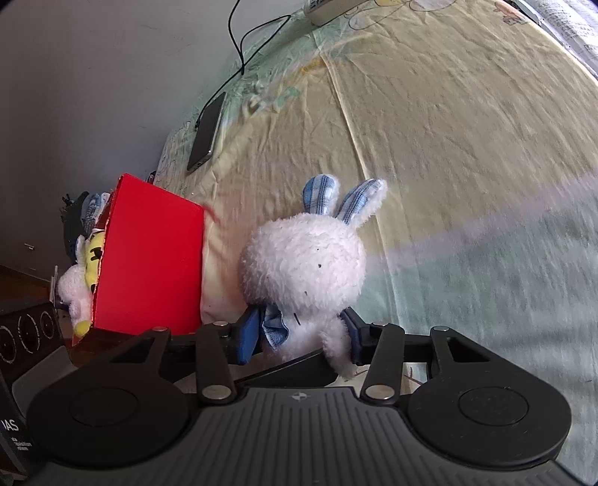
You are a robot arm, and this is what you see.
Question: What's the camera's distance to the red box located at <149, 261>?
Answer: Approx. 278 mm.

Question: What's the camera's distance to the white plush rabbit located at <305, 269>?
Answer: Approx. 123 mm.

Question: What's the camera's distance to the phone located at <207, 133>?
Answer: Approx. 449 mm.

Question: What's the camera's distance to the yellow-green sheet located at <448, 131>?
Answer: Approx. 174 mm.

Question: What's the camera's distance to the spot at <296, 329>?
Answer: Approx. 124 mm.

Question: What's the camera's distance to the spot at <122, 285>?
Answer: Approx. 242 mm.

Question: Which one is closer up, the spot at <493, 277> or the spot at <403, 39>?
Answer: The spot at <493, 277>.

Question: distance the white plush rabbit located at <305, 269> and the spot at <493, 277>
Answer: Approx. 109 mm.

